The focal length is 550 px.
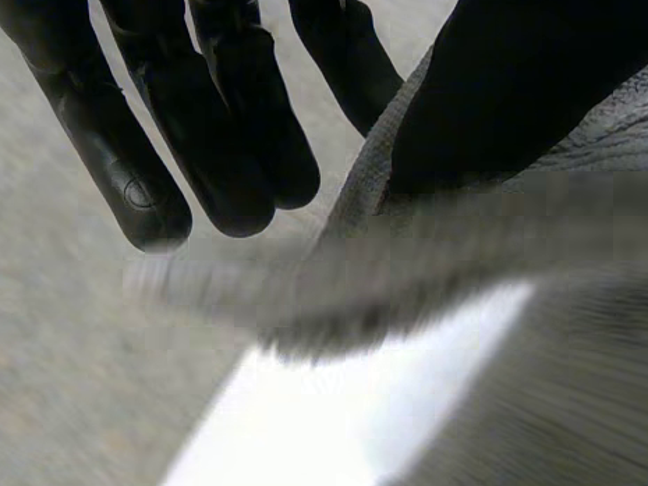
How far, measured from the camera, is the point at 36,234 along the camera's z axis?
481mm

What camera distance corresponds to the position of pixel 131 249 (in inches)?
20.11

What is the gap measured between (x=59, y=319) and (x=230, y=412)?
177 millimetres

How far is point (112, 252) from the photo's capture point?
504mm

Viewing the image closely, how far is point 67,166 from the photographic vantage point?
493 millimetres

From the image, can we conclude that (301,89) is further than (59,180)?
Yes

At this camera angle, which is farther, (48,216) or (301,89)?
(301,89)

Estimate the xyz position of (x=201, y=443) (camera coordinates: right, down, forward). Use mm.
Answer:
(-110, 180, 486)

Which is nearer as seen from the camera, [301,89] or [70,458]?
[70,458]

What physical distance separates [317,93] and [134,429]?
1.264ft

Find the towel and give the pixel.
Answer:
(637, 155)

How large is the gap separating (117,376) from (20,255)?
141mm

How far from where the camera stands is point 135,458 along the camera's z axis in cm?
50.5

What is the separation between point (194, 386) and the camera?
0.527 metres

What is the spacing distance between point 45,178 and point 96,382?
192mm

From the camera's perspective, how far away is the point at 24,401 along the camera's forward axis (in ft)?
1.549

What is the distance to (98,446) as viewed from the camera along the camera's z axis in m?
0.493

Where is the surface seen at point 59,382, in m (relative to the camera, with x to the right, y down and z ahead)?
(-0.240, 0.126, 0.483)
